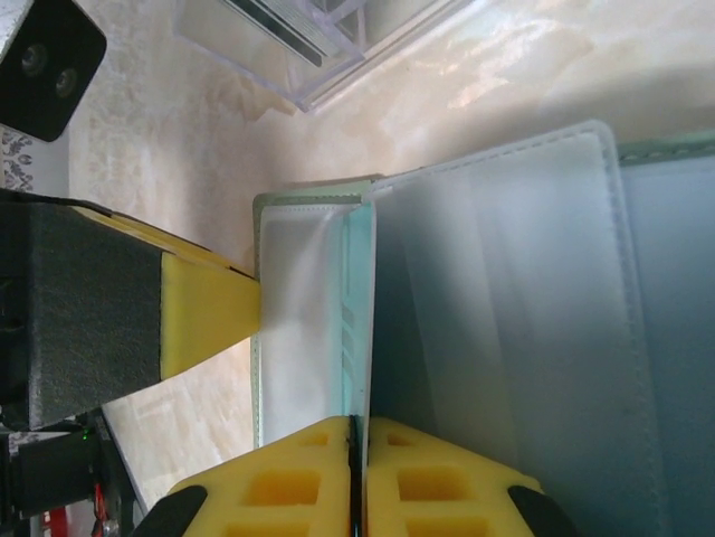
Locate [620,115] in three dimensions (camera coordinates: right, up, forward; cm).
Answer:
(4.2, 2.5, 7.0)

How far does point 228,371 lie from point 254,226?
6.8 cm

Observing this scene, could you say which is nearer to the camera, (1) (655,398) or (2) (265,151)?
(1) (655,398)

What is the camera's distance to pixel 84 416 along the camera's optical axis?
1.375 feet

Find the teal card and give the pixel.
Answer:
[358, 324]

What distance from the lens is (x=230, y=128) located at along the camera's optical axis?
181mm

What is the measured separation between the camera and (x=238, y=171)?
0.18m

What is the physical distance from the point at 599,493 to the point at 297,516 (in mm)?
49

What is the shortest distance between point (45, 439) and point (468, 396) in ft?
1.45

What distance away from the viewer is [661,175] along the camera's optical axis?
63mm

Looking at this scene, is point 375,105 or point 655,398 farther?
point 375,105

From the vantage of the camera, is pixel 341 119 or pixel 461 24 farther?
pixel 341 119

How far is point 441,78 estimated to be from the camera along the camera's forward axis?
9.7 cm

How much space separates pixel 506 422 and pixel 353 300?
0.149 feet

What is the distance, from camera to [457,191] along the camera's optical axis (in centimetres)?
9.1

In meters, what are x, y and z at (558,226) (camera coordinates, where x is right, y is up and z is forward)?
(0.034, 0.008, 0.074)

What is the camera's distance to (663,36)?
6.5cm

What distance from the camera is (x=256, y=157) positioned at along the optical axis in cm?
16.5
